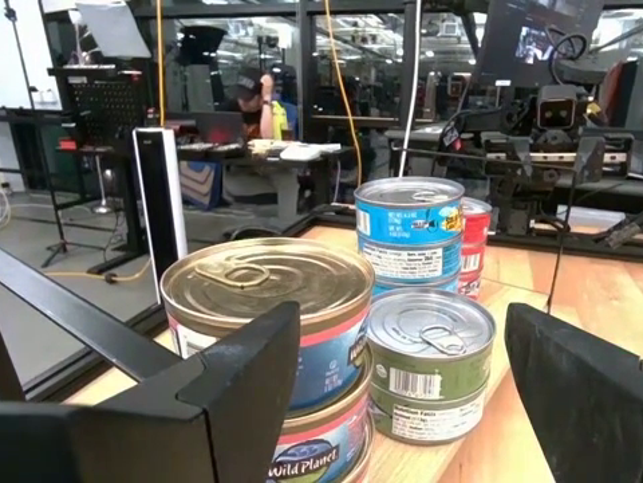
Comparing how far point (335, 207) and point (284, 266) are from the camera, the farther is point (335, 207).
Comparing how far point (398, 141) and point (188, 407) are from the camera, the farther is point (398, 141).
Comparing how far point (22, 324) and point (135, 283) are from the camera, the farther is point (135, 283).
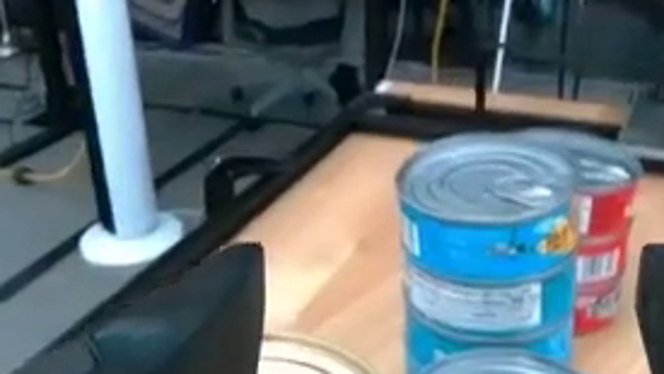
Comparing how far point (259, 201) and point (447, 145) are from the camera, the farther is point (259, 201).
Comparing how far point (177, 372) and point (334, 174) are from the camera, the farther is point (334, 174).
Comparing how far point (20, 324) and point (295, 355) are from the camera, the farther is point (20, 324).
